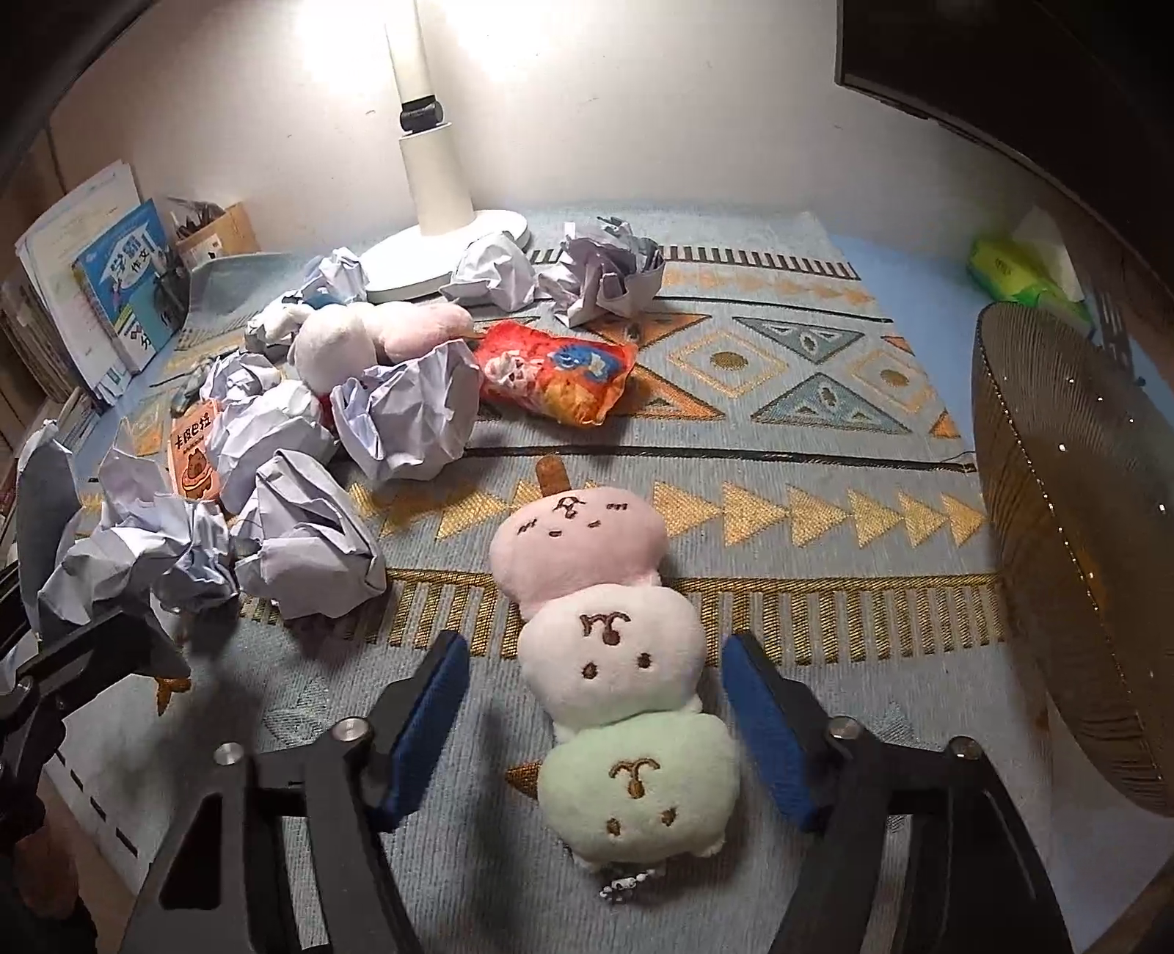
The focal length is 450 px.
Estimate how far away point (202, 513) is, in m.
0.133
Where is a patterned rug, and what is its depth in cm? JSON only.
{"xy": [805, 465], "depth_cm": 16.9}
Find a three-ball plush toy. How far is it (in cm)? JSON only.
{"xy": [637, 783], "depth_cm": 8.6}
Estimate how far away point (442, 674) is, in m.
0.094
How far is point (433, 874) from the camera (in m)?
0.097
